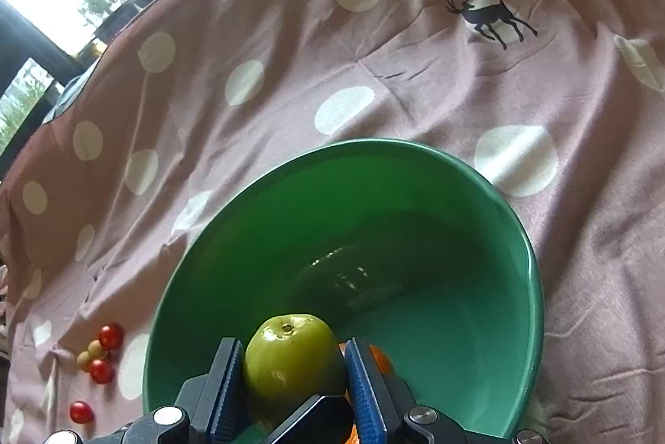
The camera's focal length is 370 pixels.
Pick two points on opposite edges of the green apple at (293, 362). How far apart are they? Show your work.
Actual size ≈ 3.3 cm
Edges: (244, 388), (336, 341)
Apparent size = √((336 - 244)² + (388 - 341)²) = 103 px
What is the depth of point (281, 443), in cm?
8.8
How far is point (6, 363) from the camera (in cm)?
118.2
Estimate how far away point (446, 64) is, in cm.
30.8
